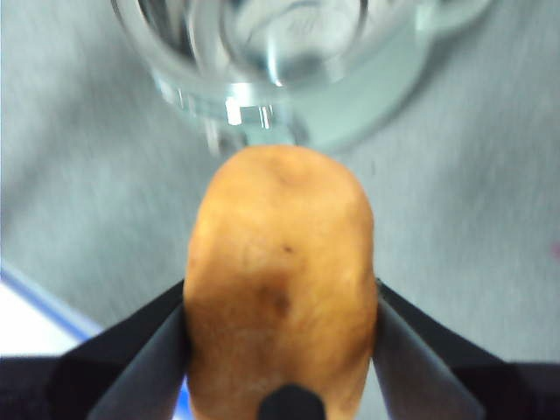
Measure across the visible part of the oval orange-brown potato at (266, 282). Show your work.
Physical size ≈ 4.8 cm
Edge pixels: (185, 282), (374, 282)
Apparent size = 374 - 185 = 189 px
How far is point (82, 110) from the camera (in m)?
0.440
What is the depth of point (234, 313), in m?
0.088
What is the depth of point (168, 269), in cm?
39.0
